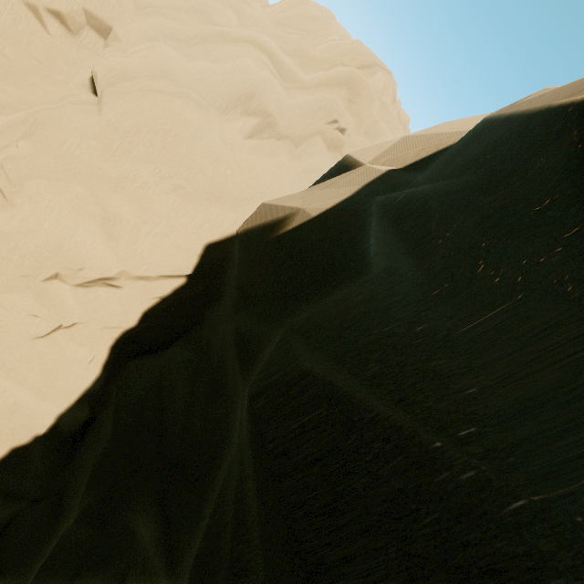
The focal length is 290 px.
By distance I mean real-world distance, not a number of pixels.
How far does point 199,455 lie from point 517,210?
13.6ft

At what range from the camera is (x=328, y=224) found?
3.17 metres

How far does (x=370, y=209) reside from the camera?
2850mm

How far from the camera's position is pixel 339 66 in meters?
8.76

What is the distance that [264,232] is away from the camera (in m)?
4.41

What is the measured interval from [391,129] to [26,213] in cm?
1025

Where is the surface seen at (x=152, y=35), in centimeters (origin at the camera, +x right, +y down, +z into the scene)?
(-363, -670, 761)

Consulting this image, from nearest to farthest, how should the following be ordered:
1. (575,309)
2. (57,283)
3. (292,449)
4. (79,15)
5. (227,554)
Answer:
(575,309), (292,449), (227,554), (57,283), (79,15)

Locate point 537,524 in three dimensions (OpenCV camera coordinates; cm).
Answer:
(47, 45, 56)

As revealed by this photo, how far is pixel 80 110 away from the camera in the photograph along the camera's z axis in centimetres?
670

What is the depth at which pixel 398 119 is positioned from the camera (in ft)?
33.1

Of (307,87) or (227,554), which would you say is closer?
(227,554)

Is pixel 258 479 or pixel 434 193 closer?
pixel 258 479

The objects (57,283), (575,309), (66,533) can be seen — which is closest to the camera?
(575,309)

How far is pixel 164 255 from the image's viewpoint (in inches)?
275

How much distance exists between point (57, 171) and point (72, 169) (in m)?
0.27

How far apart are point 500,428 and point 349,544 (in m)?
0.51

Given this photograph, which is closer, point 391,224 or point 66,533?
point 391,224

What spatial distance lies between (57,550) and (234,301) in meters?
3.69

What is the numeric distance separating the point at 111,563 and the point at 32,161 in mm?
7226

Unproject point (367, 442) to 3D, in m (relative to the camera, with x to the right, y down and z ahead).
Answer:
(0.23, 0.47, 0.91)

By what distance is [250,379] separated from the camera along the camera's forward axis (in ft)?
9.52

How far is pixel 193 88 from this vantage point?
7145mm
